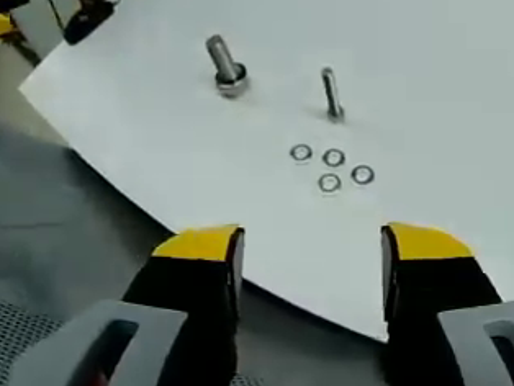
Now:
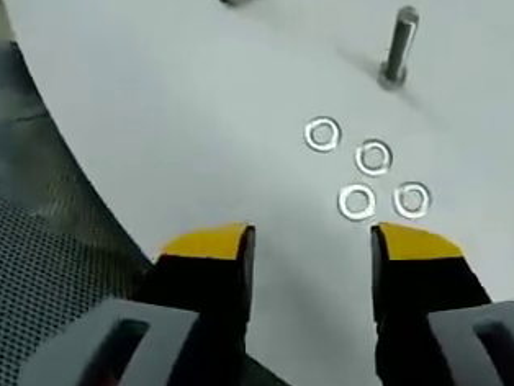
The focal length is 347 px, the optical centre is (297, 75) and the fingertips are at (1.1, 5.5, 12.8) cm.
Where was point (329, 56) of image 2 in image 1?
[297, 113]
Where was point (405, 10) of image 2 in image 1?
[324, 68]
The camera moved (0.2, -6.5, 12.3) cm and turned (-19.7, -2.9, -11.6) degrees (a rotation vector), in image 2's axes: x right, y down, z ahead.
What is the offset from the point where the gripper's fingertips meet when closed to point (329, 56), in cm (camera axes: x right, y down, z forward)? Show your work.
In image 1: (297, 113)
Lens distortion: small
Corrected for the turn = (297, 113) rotated by (19.7, 2.9, 11.6) degrees = (319, -6)
Disparity in y = -6 - 56 = -62 px
Pixels from centre = -6 - 75 = -81 px
Depth = (focal length * move down - pixels from centre * move ahead) / disparity = (347 * (-6.5) - (-81) * 12.3) / (-62) = (-2255.5 - (-996.3)) / (-62) = -1259.2 / (-62) = 20.3 cm
Right of the camera = (x - centre x) * depth / focal length = (329 - 297) * 20.3 / 347 = 1.9 cm
Down from the camera = (y - centre y) * depth / focal length = (56 - 75) * 20.3 / 347 = -1.1 cm
From the fingertips = (right, down, depth) - fingertips = (1.9, -1.1, 20.3) - (1.1, 5.5, 12.8) = (0.8, -6.6, 7.5) cm
Would closing now pinch that exact spot? no
